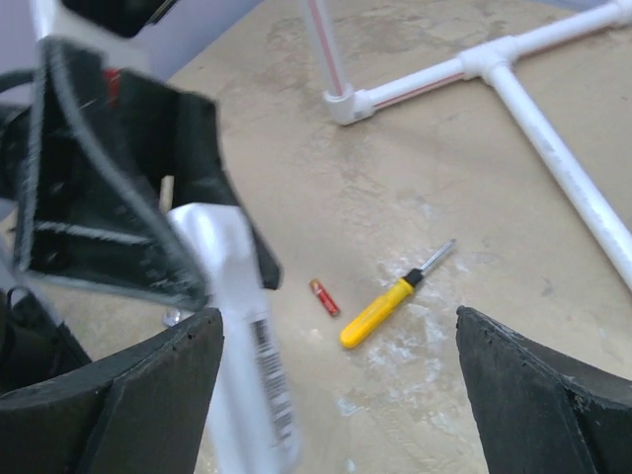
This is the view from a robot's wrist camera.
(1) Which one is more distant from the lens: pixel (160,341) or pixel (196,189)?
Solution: Pixel (196,189), by depth.
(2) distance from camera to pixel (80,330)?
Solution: It's roughly 49.4 centimeters from the lens.
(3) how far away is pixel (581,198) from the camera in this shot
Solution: 38.1 centimeters, roughly.
